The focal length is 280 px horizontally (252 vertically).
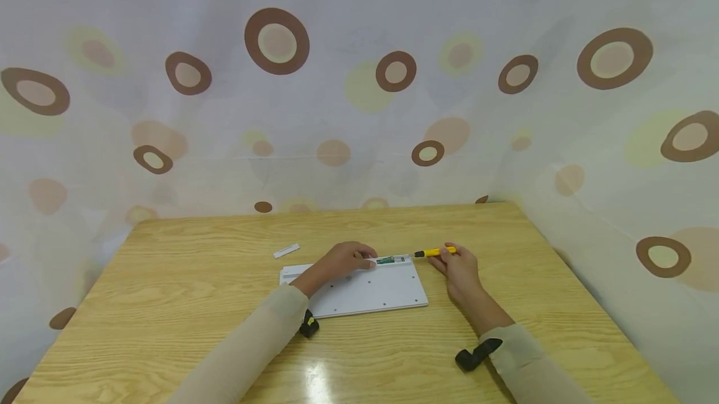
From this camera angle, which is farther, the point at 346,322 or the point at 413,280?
the point at 413,280

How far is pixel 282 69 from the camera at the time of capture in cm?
48.2

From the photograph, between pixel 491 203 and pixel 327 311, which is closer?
pixel 327 311

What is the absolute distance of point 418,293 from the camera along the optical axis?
542 mm

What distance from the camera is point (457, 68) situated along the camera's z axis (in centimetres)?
51.5

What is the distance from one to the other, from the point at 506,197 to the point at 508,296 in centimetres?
33.9

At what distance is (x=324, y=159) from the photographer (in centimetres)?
63.1

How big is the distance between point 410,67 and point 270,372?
0.619 metres

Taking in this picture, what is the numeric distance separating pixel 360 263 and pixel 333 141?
0.290 metres

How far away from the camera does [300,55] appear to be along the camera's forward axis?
0.469 m

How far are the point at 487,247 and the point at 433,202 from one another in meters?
0.188

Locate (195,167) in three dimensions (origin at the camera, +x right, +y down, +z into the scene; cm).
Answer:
(-35.5, -8.3, 59.8)

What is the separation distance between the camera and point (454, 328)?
0.508 metres

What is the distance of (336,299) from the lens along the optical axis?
0.526 m

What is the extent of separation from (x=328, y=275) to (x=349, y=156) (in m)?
0.290

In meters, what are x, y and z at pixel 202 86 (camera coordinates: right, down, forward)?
(-0.271, -0.220, 0.481)

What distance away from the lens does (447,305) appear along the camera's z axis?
0.535 metres

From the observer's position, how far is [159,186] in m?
0.624

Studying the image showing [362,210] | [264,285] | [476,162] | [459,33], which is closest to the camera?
[459,33]

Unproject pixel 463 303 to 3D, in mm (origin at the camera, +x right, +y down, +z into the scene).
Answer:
(183, 197, 495)

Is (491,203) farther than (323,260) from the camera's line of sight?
Yes

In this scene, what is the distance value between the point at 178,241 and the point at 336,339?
17.43 inches

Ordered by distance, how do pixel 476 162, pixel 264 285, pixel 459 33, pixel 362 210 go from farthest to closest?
pixel 362 210 > pixel 476 162 > pixel 264 285 > pixel 459 33
